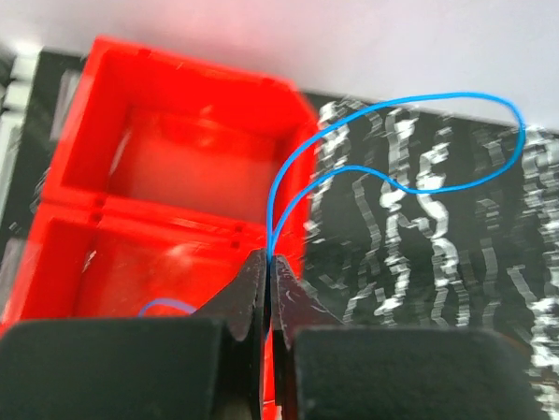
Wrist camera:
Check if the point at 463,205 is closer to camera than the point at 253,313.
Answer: No
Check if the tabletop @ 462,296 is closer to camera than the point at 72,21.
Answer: No
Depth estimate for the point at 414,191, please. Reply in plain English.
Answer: 35.7 cm, roughly.
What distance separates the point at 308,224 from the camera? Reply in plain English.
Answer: I'd say 33.1 cm.
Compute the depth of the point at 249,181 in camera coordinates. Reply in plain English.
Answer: Roughly 32.7 cm.
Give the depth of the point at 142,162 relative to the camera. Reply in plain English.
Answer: The point at 142,162 sits about 31.3 cm away.
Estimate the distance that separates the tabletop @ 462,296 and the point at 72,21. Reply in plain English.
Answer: They're about 41.2 cm apart.
